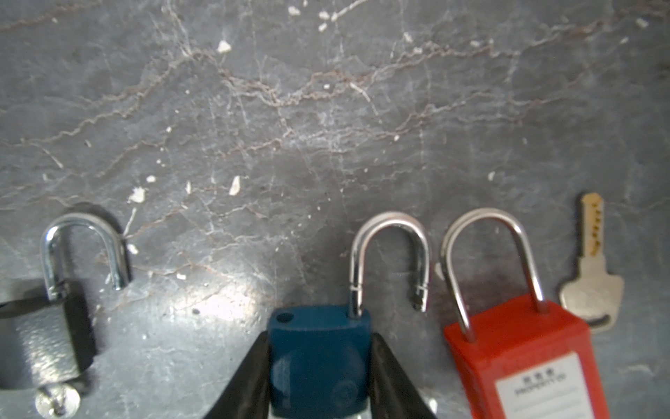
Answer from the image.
Input: For alignment with the loose silver key at pixel (590, 276), how much vertical motion in the tool frame does the gripper need?
Output: Up 0.025 m
Input: How far left or right of the fingertips is the red padlock at pixel (522, 362)?
Output: Right 0.066 m
Input: Approach-axis distance from fingertips to the loose silver key at pixel (590, 276), please.
Output: 0.008 m
Input: Check the distance from my fingertips to the blue padlock at pixel (321, 362).
Output: 0.019 m
Input: Could you work out how far sideways the hand has to go to line up with the loose silver key at pixel (590, 276)?
Output: Right 0.107 m
